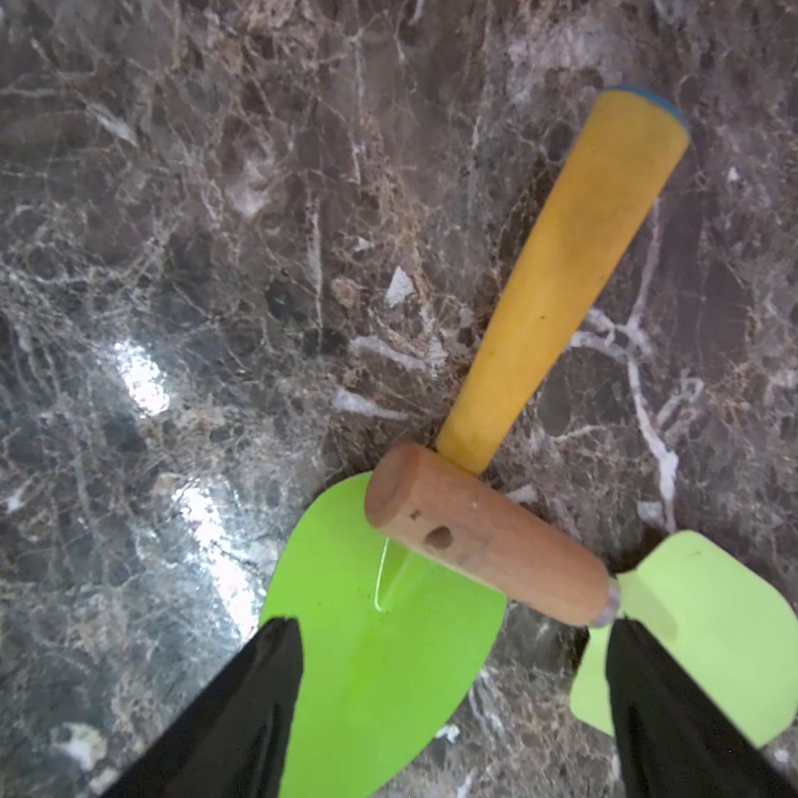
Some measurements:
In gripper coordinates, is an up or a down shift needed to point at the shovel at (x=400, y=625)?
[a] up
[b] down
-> [b] down
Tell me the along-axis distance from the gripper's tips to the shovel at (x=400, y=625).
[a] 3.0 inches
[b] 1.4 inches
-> [b] 1.4 inches
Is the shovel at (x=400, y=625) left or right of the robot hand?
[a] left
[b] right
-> [a] left
